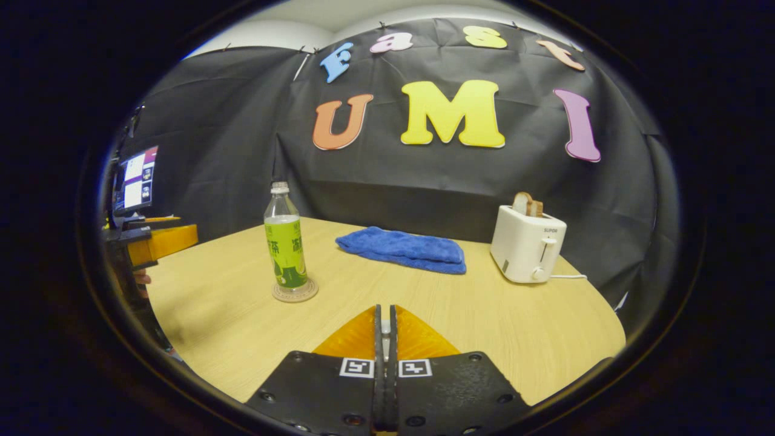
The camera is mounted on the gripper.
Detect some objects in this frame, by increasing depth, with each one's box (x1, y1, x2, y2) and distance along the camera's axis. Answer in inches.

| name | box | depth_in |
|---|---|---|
| green tea bottle | [264, 182, 317, 302] | 10.7 |
| round coaster | [272, 279, 318, 303] | 12.6 |
| white toaster | [490, 205, 567, 283] | 12.7 |
| blue towel | [335, 226, 466, 274] | 18.5 |
| yellow letter | [401, 80, 505, 148] | 18.7 |
| orange letter | [312, 94, 374, 150] | 30.1 |

